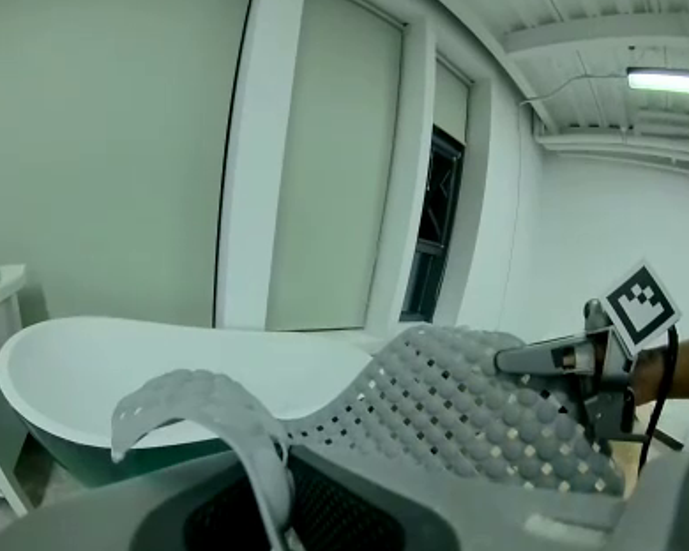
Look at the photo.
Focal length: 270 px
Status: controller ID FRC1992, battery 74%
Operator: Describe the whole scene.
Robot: A freestanding tub, white inside and dark green outside, stands by a wall with tall pale panels and a dark-framed window. In front of it, a flexible grey mat covered in rounded bumps is being held up, with a second gripper carrying a black and white square marker on the right. A lit fixture hangs from the white ceiling.
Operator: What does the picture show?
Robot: A gripper holds a bumpy grey mat with holes in it near a freestanding bathtub in a pale room.
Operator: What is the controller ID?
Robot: The controller ID is FRC1992.
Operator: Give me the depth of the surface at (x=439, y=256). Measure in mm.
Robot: Somewhere near 2019 millimetres.
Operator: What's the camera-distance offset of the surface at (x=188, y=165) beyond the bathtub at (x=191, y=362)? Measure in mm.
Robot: 139 millimetres behind.
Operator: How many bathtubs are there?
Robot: Just one.
